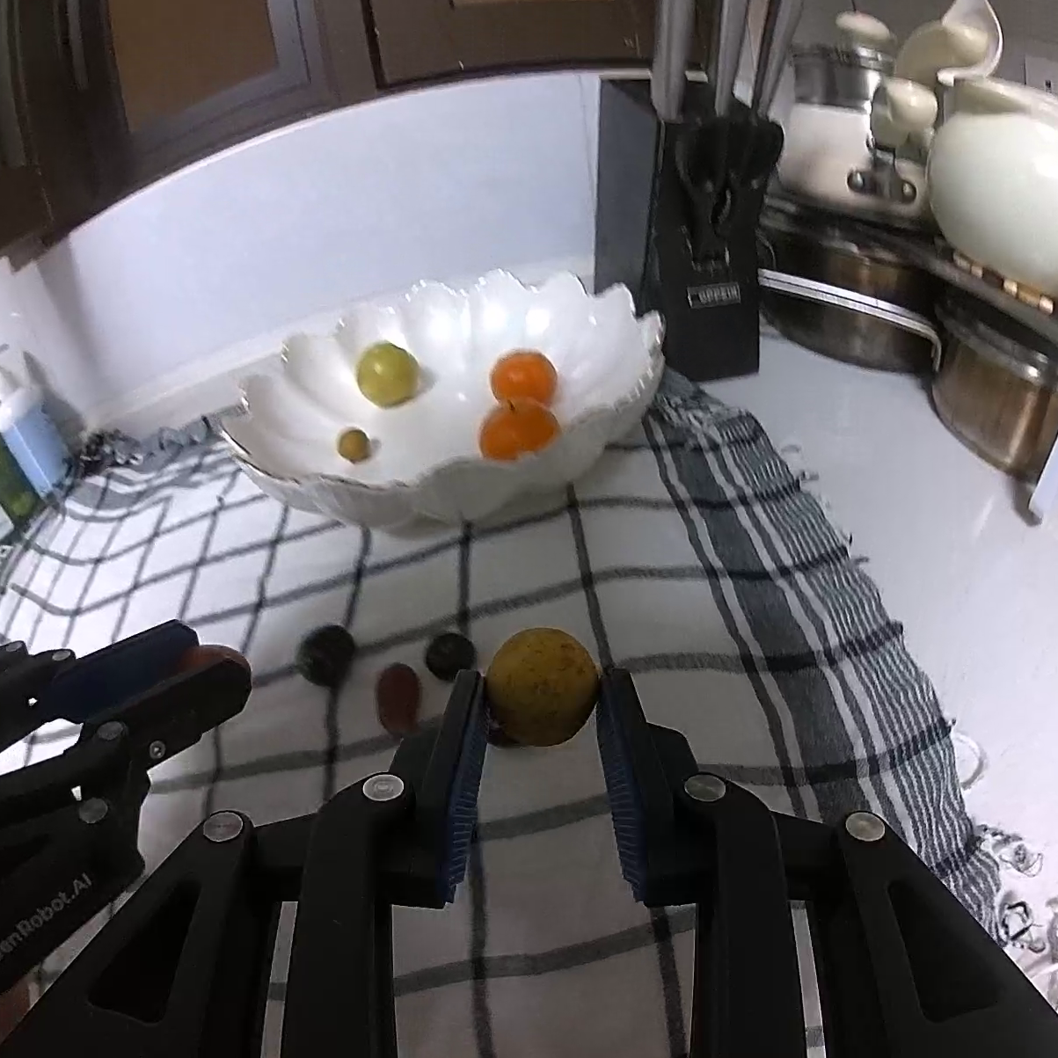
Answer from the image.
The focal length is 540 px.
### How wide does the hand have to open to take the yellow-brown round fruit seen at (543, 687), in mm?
25 millimeters.

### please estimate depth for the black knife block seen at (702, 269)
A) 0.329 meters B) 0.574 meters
A) 0.329 meters

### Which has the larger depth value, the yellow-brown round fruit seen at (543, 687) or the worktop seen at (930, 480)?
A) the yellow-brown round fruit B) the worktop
B) the worktop

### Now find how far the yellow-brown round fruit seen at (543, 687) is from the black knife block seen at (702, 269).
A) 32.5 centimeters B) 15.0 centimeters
A) 32.5 centimeters

